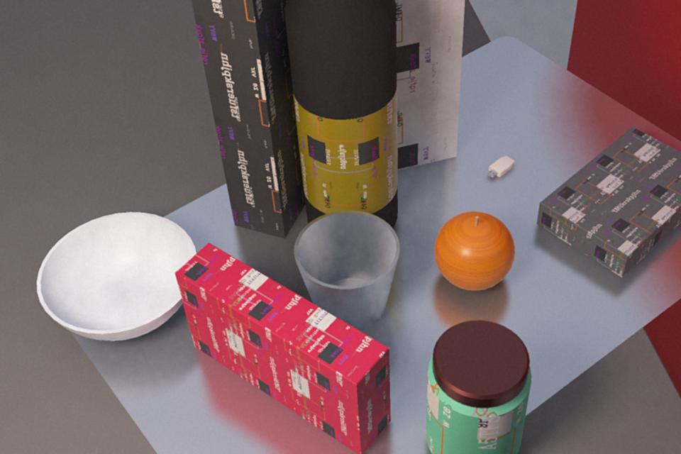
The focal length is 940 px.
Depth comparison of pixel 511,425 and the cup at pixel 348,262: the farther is the cup at pixel 348,262.
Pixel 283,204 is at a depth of 86.6 cm.
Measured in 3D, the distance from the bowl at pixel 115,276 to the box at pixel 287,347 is 24.4 cm.
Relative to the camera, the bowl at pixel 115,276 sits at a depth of 86.5 cm.
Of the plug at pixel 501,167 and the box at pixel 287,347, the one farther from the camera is the plug.
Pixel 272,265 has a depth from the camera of 87.1 cm.
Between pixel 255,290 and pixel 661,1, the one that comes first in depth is pixel 255,290.
